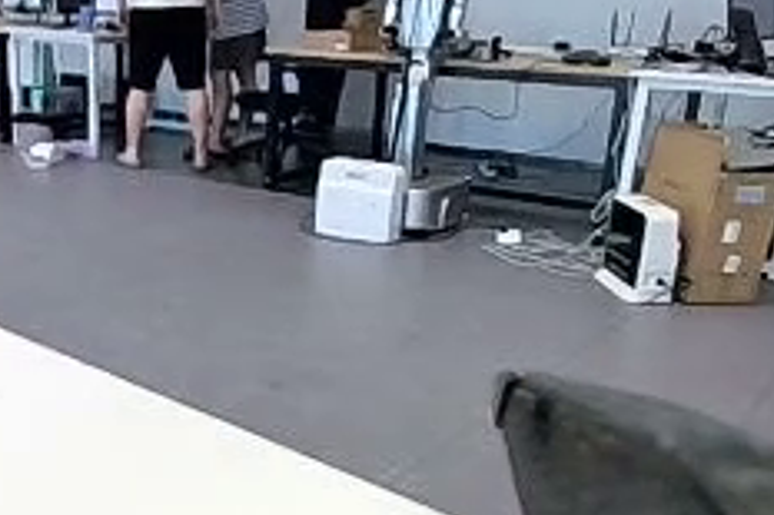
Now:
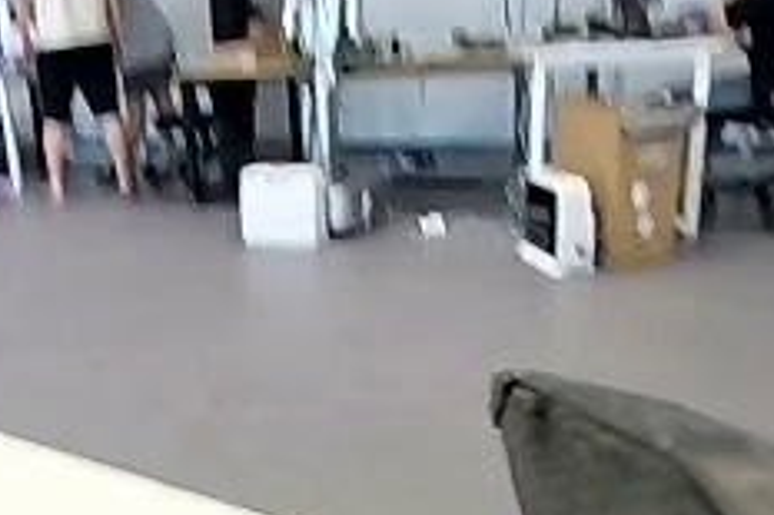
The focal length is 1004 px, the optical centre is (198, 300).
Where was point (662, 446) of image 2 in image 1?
on the gripper
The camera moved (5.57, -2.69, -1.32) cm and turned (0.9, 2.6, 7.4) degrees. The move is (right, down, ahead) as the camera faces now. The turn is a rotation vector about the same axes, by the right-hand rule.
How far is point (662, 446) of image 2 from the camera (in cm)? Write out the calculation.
Match in image 1: it moves with the camera, so can't triangulate
Estimated depth ~ 7.3 cm
